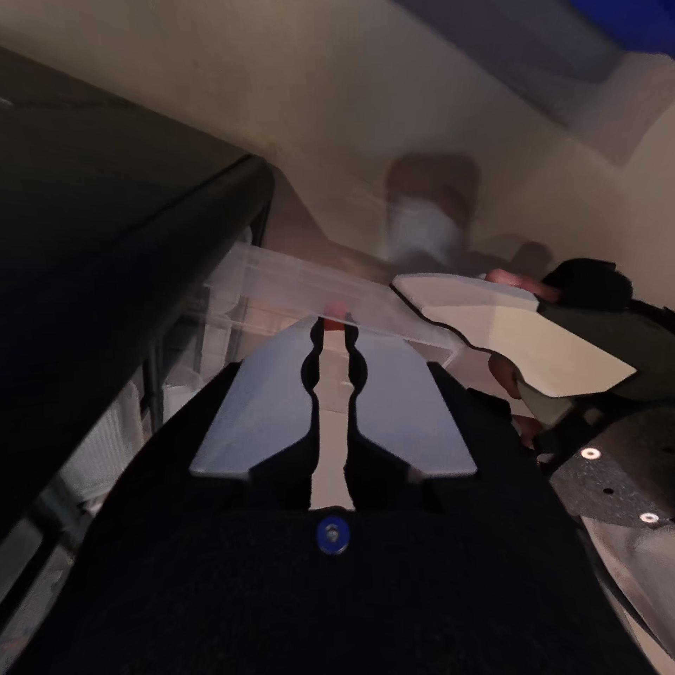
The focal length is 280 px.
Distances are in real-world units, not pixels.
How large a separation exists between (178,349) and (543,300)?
15.1cm

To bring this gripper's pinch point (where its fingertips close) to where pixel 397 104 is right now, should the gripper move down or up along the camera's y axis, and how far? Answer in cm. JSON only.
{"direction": "up", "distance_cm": 10.4}

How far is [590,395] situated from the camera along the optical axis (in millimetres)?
113

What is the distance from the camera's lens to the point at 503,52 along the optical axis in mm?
125

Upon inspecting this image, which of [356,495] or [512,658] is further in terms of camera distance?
[356,495]

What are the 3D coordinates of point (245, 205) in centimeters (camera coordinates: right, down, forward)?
(-3.7, -5.3, 11.3)

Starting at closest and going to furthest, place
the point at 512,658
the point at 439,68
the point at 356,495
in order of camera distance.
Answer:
the point at 512,658, the point at 439,68, the point at 356,495

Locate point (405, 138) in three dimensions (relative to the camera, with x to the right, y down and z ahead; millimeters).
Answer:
(35, -103, 147)

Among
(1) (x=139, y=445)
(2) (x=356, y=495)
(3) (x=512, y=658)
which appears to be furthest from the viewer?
(2) (x=356, y=495)

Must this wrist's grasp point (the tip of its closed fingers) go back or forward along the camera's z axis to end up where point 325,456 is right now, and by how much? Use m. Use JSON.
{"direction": "forward", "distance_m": 0.236}

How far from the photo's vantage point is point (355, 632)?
0.128 feet

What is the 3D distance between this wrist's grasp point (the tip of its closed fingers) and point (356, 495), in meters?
0.300

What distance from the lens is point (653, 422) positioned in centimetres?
10.4

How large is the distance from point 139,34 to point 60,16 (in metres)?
0.033

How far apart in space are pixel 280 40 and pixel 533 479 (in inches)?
7.40

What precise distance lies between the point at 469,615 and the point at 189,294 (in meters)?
0.086

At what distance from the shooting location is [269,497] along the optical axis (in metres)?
0.058

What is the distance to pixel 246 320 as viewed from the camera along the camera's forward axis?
0.168m

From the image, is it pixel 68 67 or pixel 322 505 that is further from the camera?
pixel 322 505

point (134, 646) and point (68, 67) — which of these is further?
point (68, 67)

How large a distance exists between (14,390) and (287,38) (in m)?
0.166

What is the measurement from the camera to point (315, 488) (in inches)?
17.28

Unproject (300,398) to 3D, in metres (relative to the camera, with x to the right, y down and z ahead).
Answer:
(-0.011, 0.017, 0.081)

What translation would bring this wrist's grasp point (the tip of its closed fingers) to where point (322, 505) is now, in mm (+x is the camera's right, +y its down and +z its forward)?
(-23, 280, 312)

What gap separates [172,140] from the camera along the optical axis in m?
0.119

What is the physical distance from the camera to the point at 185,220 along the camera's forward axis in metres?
0.080

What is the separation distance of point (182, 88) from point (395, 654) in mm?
210
